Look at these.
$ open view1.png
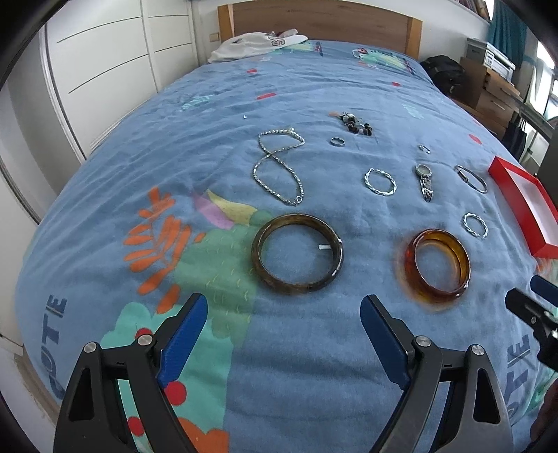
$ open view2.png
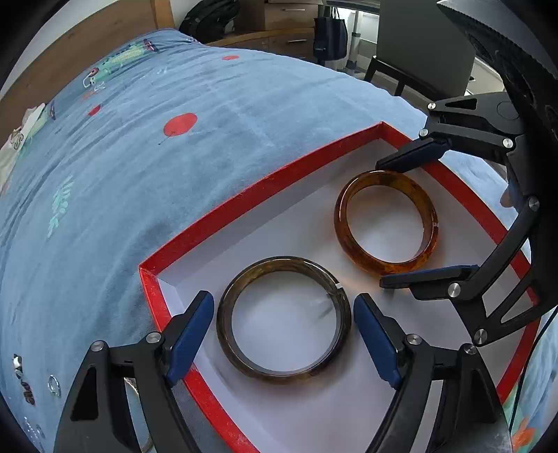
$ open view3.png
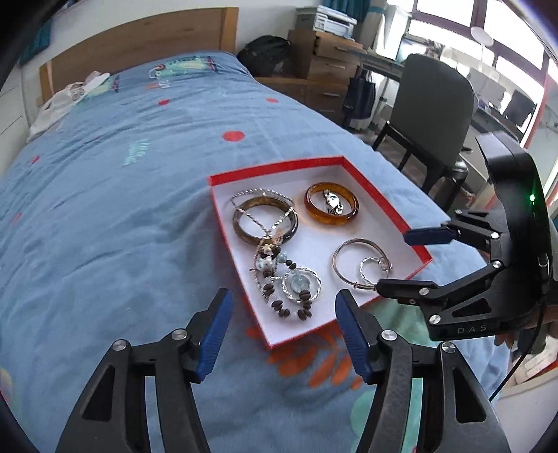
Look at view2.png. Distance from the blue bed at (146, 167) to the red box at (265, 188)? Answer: 14.2 centimetres
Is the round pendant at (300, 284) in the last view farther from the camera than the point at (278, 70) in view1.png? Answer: no
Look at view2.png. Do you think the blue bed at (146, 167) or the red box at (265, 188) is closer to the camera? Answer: the red box
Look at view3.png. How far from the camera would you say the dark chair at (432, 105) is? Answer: 61.2 centimetres
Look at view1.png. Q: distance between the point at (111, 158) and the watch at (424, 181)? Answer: 54.7 centimetres
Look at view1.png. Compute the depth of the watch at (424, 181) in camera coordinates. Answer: 22.8 centimetres
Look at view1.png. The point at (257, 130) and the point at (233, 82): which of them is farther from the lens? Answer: the point at (233, 82)
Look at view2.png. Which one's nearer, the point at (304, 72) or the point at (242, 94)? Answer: the point at (242, 94)
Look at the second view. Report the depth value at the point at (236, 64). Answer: 31.5 centimetres
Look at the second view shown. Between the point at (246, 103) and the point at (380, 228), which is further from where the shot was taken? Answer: the point at (246, 103)
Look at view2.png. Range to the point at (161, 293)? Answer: 10.6 centimetres
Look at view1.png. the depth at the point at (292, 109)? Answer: 34.1 centimetres
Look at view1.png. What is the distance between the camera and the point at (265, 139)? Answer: 27.7 centimetres
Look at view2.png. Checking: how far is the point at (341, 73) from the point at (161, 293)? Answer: 41.7 centimetres
